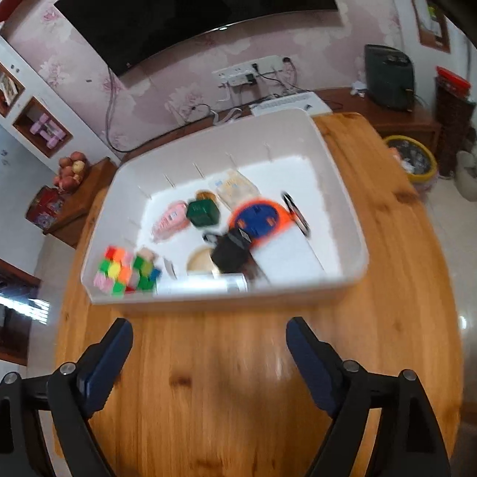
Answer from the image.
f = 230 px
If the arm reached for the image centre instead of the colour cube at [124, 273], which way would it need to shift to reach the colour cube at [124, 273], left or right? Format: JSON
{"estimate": "left"}
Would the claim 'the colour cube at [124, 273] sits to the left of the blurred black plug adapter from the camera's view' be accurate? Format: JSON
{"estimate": "yes"}
